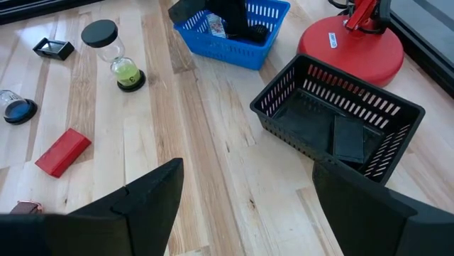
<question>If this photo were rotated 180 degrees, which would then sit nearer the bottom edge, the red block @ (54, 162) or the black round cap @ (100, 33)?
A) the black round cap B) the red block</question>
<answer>A</answer>
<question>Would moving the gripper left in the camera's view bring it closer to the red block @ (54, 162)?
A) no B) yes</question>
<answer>B</answer>
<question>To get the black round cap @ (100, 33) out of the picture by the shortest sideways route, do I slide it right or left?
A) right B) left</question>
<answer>B</answer>
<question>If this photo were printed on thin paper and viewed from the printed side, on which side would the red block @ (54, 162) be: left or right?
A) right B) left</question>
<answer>B</answer>
